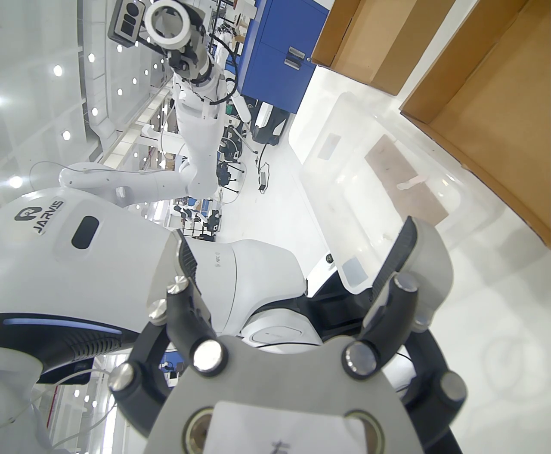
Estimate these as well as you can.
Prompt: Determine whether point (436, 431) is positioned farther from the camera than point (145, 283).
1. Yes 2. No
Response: 2. No

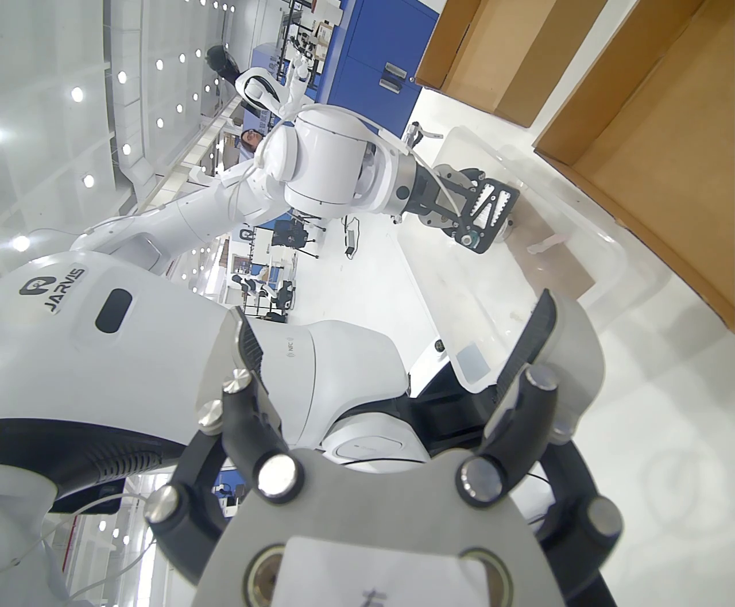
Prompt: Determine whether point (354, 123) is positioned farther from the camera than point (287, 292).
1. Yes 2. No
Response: 2. No

